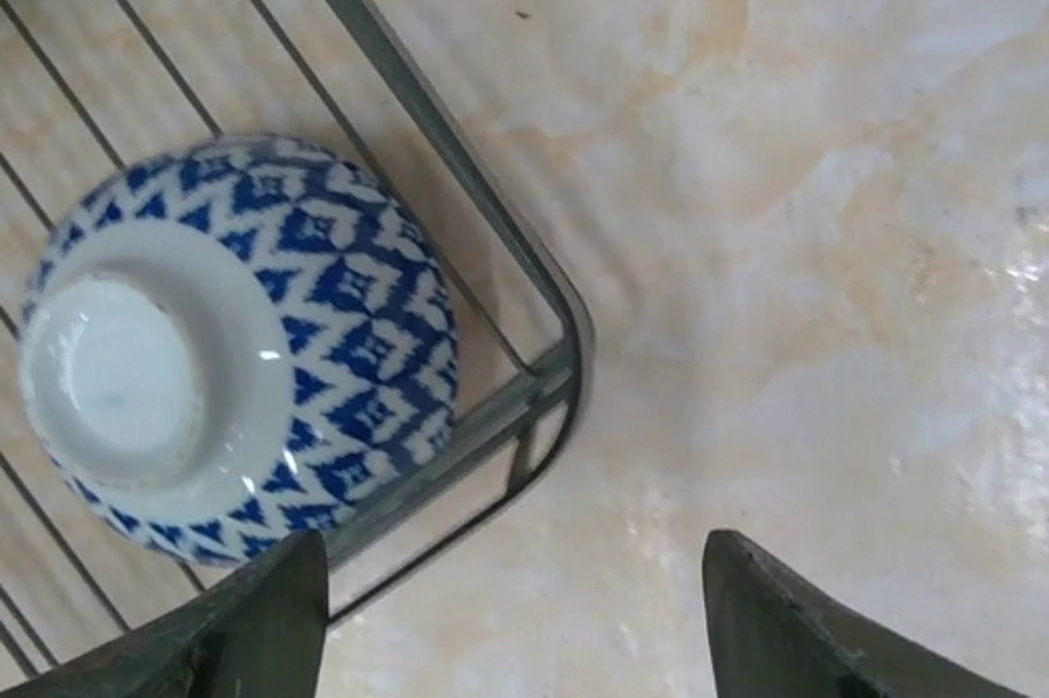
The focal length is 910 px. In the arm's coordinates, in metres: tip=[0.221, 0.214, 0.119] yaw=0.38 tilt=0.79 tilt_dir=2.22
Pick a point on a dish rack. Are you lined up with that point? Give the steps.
Dish rack: at (519, 414)
Where the gripper would land if lowered straight down: (623, 453)
Offset right in the image ~ -0.030 m
Offset up in the image ~ 0.010 m
Image right, in the arm's axes = (cos(yaw), sin(yaw)) = (cos(0.38), sin(0.38)) = (0.929, 0.371)
Image up, in the arm's axes = (-sin(yaw), cos(yaw)) = (-0.371, 0.929)
Move = offset right * image right + offset up * image up = -0.030 * (0.929, 0.371) + 0.010 * (-0.371, 0.929) = (-0.032, -0.002) m
New position = tip + move = (0.221, 0.214) + (-0.032, -0.002) = (0.189, 0.212) m
Distance to move = sqrt((-0.032)**2 + (-0.002)**2) = 0.032 m
Lined up (within 0.02 m)? 0.032 >= 0.02, so no
